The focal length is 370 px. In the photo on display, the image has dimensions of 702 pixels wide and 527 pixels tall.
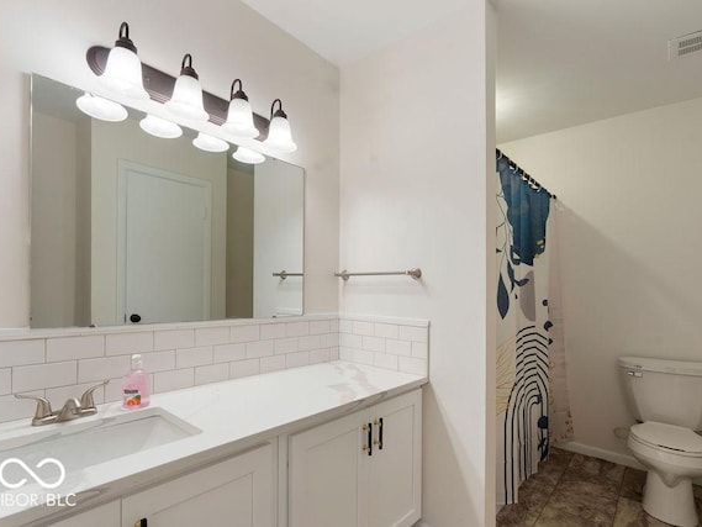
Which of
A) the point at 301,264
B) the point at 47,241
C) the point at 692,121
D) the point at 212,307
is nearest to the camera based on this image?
the point at 47,241

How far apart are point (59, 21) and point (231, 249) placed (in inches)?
36.2

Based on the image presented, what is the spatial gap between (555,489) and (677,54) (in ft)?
8.16

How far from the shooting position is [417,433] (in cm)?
164

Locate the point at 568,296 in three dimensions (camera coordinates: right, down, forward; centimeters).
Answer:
(163, 25, 276)

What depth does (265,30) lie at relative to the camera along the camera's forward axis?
69.4 inches

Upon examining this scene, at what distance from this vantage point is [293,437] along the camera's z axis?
1.14m

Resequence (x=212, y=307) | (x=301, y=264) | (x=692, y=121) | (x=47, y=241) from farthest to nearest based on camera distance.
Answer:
(x=692, y=121)
(x=301, y=264)
(x=212, y=307)
(x=47, y=241)

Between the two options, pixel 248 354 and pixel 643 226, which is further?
pixel 643 226

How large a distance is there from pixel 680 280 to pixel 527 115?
145 centimetres

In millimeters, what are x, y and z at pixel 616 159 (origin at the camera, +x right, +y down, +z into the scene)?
(1856, -724, 2577)

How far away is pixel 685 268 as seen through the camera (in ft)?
7.55

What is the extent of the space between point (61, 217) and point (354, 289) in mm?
1271

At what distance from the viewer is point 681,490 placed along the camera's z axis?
1860 millimetres

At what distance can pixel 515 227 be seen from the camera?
2.14m

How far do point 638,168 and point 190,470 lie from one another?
3.04 m

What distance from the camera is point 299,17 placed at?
175 cm

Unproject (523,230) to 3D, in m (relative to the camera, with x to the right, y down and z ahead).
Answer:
(1.05, -0.20, 2.24)

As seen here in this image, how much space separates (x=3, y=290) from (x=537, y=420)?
2.65 meters

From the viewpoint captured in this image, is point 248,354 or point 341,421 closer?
point 341,421

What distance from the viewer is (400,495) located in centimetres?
155

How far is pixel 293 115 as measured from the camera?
1.88 m

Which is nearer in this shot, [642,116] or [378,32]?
[378,32]
